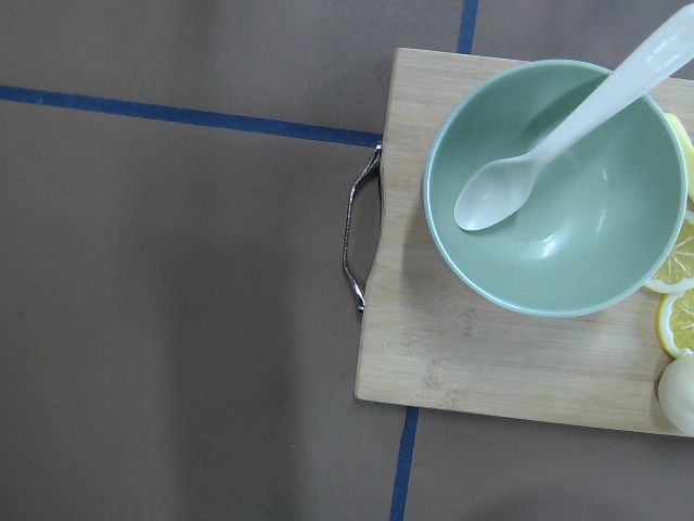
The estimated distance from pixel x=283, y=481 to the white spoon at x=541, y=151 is 0.28m.
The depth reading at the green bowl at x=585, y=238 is 0.30m.
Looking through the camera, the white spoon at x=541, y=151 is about 0.28m away.
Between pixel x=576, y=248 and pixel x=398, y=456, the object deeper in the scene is pixel x=398, y=456.
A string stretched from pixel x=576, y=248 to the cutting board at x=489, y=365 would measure 0.10m.
